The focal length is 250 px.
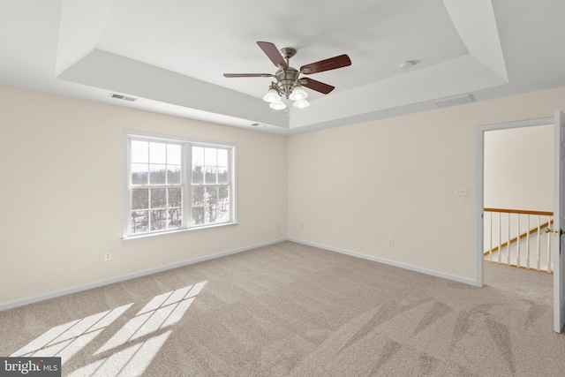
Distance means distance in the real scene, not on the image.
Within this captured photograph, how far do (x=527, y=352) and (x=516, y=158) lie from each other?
167 inches

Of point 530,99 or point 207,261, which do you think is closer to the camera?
point 530,99

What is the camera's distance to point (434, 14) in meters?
2.21

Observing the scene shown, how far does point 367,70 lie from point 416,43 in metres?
0.71

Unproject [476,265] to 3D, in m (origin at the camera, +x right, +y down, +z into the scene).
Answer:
(2.61, 1.03, 3.42)

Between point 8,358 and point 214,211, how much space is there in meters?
3.09

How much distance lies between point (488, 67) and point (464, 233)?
212 cm

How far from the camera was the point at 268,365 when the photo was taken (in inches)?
75.5

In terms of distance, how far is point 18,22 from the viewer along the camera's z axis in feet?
6.07

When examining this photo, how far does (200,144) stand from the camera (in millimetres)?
4520

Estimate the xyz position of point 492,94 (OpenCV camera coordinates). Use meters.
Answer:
(2.59, -1.16, 3.14)

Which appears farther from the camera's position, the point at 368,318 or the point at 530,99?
the point at 530,99

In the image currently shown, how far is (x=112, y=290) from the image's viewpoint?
129 inches

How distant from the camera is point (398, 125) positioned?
416 cm

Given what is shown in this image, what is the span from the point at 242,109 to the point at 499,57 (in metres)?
3.27

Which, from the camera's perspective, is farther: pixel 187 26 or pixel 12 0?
pixel 187 26

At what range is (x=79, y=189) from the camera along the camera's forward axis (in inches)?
128

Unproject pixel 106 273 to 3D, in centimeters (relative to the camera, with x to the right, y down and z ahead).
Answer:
(-241, 116, 348)

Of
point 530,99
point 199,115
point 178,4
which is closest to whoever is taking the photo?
point 178,4

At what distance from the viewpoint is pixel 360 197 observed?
15.4ft

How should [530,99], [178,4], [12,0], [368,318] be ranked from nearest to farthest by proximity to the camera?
[12,0]
[178,4]
[368,318]
[530,99]

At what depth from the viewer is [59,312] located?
2.72 metres

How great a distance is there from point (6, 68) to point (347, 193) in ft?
15.6
